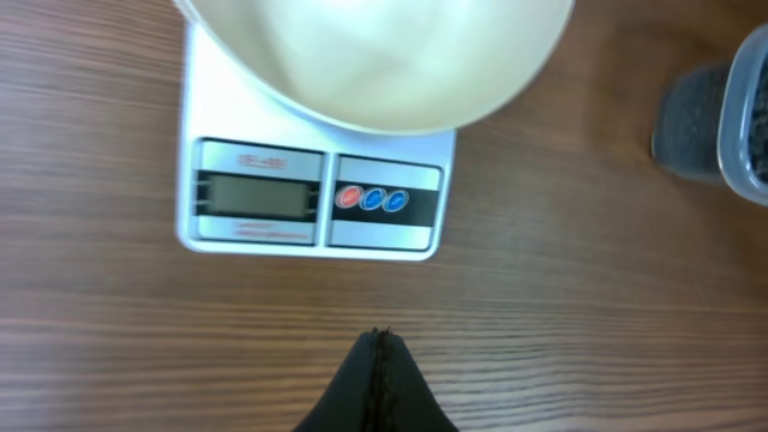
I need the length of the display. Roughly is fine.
My estimate is 5 centimetres.

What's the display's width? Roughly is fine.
I'd estimate 2 centimetres.

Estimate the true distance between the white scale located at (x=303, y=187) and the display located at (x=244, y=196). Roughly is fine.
Estimated: 3 centimetres.

